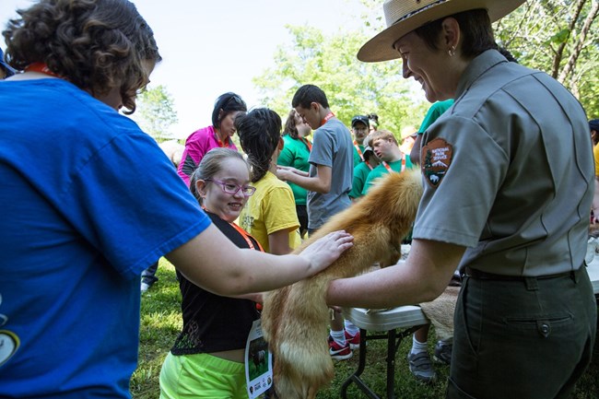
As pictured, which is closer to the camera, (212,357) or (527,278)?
(527,278)

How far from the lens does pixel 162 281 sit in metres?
7.46

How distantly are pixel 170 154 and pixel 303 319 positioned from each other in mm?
6913

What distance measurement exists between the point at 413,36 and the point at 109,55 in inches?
41.3

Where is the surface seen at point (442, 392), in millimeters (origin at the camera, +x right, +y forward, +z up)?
(1287, 3893, -1730)

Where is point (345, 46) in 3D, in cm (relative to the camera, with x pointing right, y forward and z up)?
(290, 2758, 973)

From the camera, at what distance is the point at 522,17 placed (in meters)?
10.3

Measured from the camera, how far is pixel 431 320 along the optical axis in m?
2.75

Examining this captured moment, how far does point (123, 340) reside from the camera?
1.12 meters

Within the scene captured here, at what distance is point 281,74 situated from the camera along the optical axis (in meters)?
29.6

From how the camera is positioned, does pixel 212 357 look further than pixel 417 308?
No

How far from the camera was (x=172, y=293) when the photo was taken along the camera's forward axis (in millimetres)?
6645

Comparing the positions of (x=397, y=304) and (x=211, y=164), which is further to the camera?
(x=211, y=164)

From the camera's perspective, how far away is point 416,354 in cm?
417

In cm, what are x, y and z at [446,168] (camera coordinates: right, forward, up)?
(43, 126, 9)

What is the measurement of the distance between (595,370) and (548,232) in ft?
12.1

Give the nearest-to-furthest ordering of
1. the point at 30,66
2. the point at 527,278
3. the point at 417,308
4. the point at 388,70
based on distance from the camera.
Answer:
the point at 30,66
the point at 527,278
the point at 417,308
the point at 388,70

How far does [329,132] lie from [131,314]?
3575 millimetres

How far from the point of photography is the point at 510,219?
1337 millimetres

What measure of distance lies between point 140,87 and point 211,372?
4.73ft

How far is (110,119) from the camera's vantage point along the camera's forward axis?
3.25 feet

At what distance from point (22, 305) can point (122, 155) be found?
0.39 m

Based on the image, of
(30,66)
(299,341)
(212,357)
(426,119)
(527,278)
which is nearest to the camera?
(30,66)
